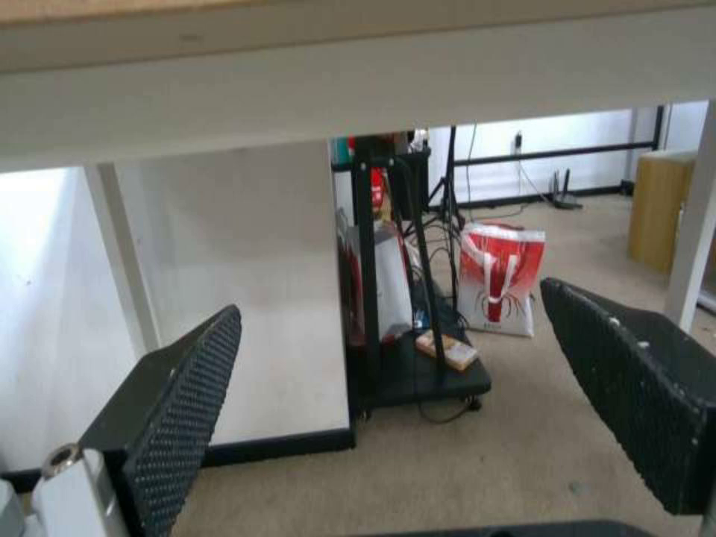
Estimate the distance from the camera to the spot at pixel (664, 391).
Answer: 2.8 inches
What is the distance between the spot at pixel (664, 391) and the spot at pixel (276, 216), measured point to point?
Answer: 32.0 inches
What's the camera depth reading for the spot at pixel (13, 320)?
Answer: 33.3 inches
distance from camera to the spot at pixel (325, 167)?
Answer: 32.2 inches
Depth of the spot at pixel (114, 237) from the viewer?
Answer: 28.0 inches
